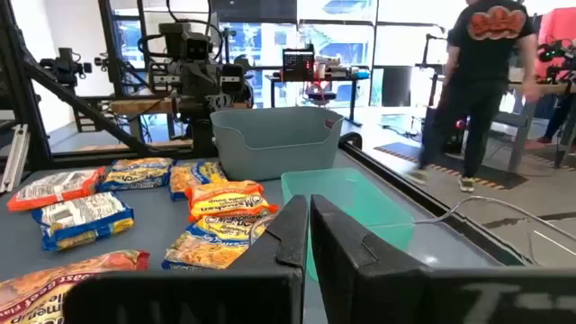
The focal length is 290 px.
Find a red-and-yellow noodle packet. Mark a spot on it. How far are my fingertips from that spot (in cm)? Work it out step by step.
Where the fingertips would meet: at (315, 211), depth ≈ 10.9 cm
Red-and-yellow noodle packet: at (232, 198), depth ≈ 45.6 cm
Ahead = object depth - fingertip depth = 45.6 - 10.9 = 34.7 cm
Right of the fingertips ≈ -9.4 cm
Down from the fingertips ≈ 3.9 cm
Straight-line distance = √(ahead² + right² + down²) = √(34.7² + (-9.4)² + 3.9²) = 36.2 cm
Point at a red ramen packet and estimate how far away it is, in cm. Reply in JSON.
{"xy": [32, 293], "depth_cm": 25.7}
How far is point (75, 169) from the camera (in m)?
0.671
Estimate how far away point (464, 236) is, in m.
0.388
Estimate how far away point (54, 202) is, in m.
0.489
